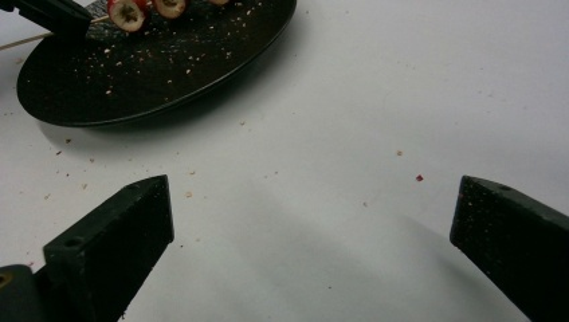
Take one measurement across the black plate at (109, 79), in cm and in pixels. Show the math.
Physical size ≈ 17.8 cm
Edges: (17, 94), (281, 31)
Size in pixels = √((281 - 17)² + (94 - 31)²) = 271 px
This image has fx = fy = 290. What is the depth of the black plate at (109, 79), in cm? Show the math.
Depth = focal length · physical size / size in pixels = 290 · 17.8 / 271 = 19.0 cm
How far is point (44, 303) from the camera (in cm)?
5.1
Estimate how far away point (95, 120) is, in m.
0.158
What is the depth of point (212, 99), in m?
0.185
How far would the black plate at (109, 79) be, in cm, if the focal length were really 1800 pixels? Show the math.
Depth = focal length · physical size / size in pixels = 1800 · 17.8 / 271 = 118.2 cm
